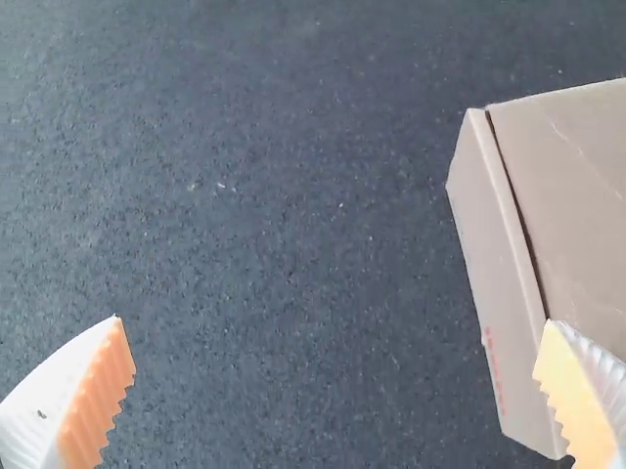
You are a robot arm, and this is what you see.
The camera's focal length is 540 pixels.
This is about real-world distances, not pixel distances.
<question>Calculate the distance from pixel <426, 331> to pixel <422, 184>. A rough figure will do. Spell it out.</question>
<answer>Seven centimetres.</answer>
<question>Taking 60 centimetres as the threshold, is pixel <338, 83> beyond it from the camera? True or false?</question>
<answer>False.</answer>
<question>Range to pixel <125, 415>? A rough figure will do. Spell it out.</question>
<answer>Twenty-five centimetres.</answer>
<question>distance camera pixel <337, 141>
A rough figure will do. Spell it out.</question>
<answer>Twenty-eight centimetres.</answer>
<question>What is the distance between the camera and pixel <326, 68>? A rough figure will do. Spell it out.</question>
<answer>Twenty-nine centimetres.</answer>
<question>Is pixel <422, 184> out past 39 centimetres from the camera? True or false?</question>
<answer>False.</answer>
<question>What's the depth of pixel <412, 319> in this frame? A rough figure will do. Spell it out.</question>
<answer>Twenty-five centimetres.</answer>
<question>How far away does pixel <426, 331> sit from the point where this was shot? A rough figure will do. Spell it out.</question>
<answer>Twenty-five centimetres.</answer>
